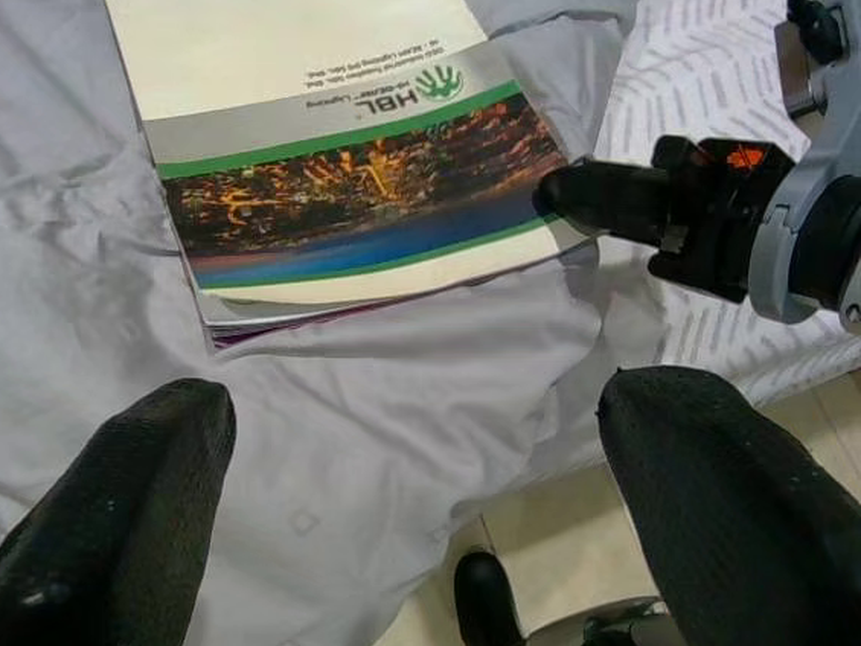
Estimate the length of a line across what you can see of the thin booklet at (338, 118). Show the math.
Real size ≈ 19.8 cm
Endpoints: (158, 164), (513, 75)
Size in the image = √((513 - 158)² + (164 - 75)²) = 366 px
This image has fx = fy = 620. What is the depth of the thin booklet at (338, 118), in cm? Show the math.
Depth = focal length × real size / size in the image = 620 × 19.8 / 366 = 33.5 cm
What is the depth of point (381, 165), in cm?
31.8
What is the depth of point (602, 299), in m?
0.361
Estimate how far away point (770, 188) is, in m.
0.220
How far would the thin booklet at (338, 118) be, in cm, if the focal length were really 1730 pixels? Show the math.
Depth = focal length × real size / size in the image = 1730 × 19.8 / 366 = 93.6 cm
